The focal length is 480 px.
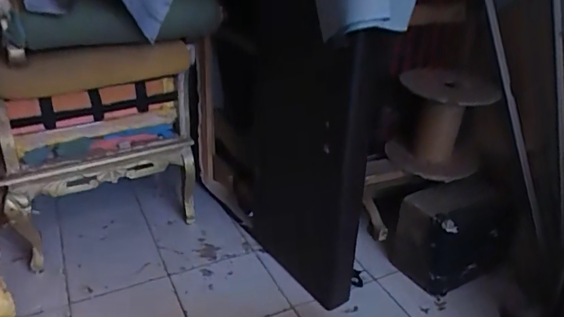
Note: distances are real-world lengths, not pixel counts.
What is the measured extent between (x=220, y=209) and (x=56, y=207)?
55.3cm

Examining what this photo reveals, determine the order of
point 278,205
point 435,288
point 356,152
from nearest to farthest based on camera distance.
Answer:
point 356,152, point 435,288, point 278,205

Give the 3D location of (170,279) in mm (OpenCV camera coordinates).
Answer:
(-350, 378, 1504)

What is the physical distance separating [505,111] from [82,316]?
4.418ft

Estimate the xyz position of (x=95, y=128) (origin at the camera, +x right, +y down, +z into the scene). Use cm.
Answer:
(-56.2, -8.9, 144.6)

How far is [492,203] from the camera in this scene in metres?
1.442

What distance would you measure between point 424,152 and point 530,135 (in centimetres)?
31.6

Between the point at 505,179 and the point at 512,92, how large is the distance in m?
0.265

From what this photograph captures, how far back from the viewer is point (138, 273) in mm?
1533

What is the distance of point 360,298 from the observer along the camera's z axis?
144.8cm

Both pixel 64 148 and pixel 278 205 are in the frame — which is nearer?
pixel 64 148

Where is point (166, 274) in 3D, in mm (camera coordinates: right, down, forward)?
(-367, 367, 1522)

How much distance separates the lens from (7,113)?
4.067 ft

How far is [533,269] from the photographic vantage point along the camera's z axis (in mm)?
1405

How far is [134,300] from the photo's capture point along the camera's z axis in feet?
4.614

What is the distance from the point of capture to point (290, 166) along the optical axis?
5.046ft

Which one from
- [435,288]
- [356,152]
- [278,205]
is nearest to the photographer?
[356,152]

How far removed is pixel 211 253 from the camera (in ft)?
5.390

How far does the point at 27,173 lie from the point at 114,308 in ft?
1.484

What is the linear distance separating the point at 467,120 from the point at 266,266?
777mm

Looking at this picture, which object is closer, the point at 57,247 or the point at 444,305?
the point at 444,305

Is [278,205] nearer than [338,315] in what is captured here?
No

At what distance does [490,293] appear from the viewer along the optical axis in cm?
144.5
